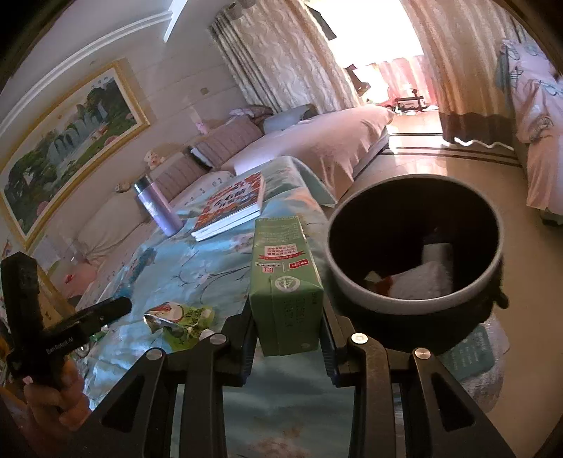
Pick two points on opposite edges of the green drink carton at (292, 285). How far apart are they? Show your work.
True size ≈ 3.0 cm
Endpoints: (250, 288), (321, 284)
Size in the image = √((321 - 250)² + (288 - 284)²) = 71 px
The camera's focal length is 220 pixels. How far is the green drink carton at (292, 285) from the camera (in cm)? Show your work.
Depth = focal length · true size / size in the image = 220 · 3.0 / 71 = 9.3 cm
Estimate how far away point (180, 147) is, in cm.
189.0
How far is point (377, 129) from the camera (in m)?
1.176
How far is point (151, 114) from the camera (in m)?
1.609
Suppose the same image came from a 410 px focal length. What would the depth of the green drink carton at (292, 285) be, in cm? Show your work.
Depth = focal length · true size / size in the image = 410 · 3.0 / 71 = 17.3 cm
